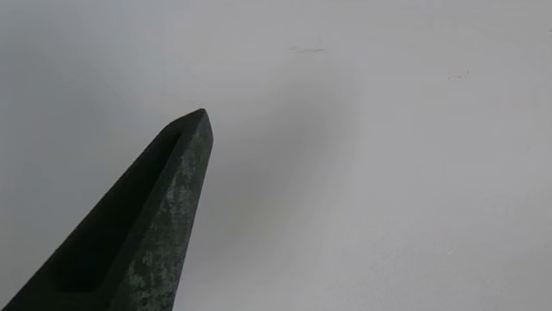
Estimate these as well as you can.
depth reading for pixel <450, 220>: 24.5 cm
pixel <215, 251> depth estimate: 25.0 cm
depth of pixel <178, 178>: 10.5 cm
pixel <16, 138>–pixel <239, 262> distance: 11.7 cm
estimated depth of pixel <205, 246>: 25.1 cm
